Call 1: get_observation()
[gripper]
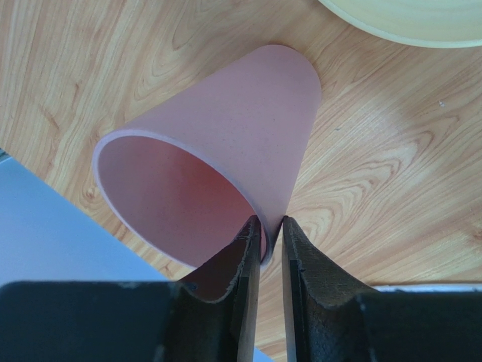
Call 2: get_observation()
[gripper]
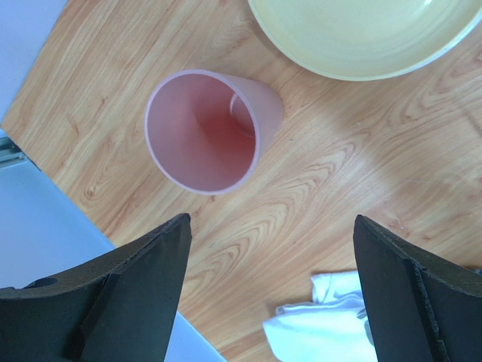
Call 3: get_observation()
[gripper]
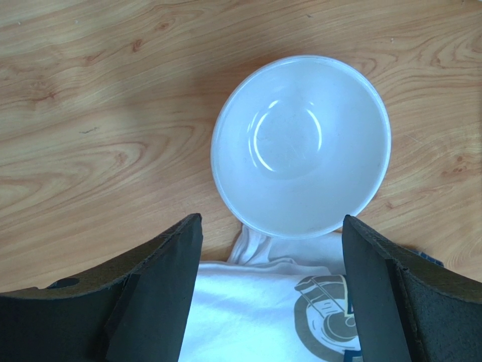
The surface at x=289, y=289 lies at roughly 261 millimeters from the camera.
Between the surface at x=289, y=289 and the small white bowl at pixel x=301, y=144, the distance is 117 millimeters.
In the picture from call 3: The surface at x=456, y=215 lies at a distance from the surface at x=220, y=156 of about 249 millimeters.
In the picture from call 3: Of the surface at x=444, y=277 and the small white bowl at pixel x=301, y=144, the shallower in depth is the surface at x=444, y=277.
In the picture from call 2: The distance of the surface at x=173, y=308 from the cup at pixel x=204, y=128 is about 202 millimeters.
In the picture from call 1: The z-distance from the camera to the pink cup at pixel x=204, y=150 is 115 millimeters.
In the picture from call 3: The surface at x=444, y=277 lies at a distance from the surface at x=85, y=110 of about 233 millimeters.
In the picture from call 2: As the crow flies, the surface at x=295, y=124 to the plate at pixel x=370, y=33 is 108 millimeters.
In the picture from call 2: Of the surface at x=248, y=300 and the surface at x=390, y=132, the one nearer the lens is the surface at x=390, y=132.
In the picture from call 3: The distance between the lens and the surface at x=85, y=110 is 233 millimeters.
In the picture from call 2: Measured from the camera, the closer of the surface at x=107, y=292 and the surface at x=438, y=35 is the surface at x=107, y=292.
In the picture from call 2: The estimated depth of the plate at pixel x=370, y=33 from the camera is 269 millimeters.
